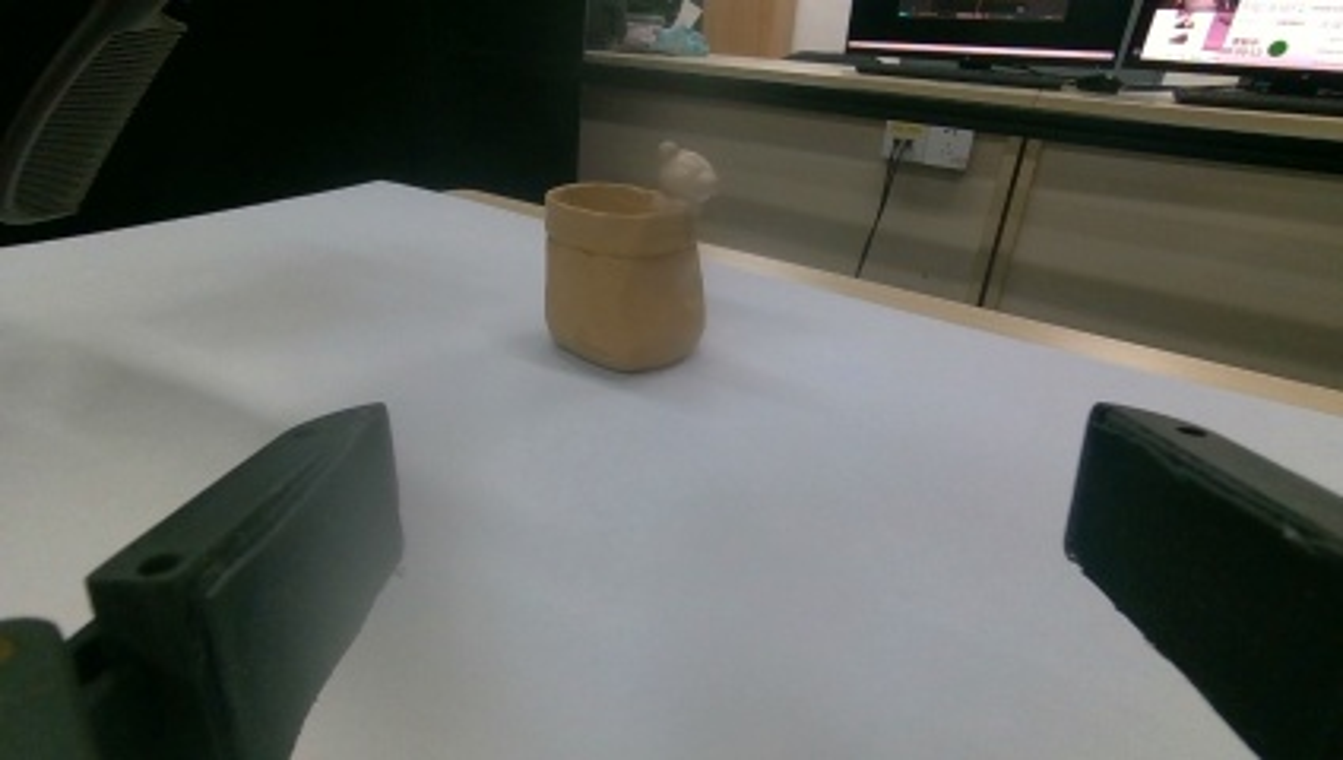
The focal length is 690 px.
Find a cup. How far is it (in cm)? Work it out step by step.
Position in the image: (622, 277)
Edge pixels: (546, 258), (698, 258)
Size in the image = 698 − 546 = 152 px
Actual size ≈ 7.5 cm
Depth = focal length × actual size ÷ size in the image = 690 × 7.5 ÷ 152 = 34.0 cm
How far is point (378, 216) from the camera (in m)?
0.57
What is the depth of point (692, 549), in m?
0.23
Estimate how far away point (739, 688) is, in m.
0.18
